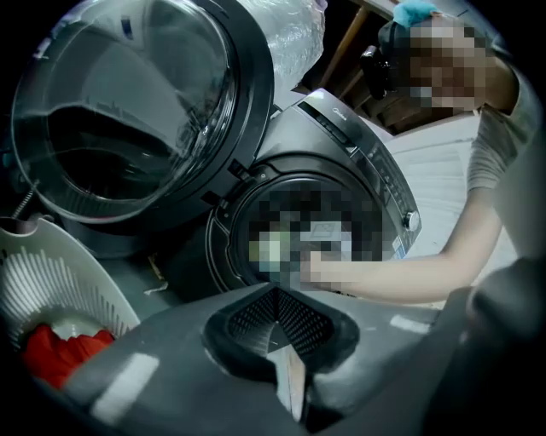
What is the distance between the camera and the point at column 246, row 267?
33.7 cm
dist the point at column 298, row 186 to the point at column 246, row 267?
25.5 cm
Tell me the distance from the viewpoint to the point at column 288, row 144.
27.3 cm
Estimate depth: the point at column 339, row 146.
26.6 cm
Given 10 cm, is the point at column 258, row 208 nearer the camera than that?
no
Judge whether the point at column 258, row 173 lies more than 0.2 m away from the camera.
yes
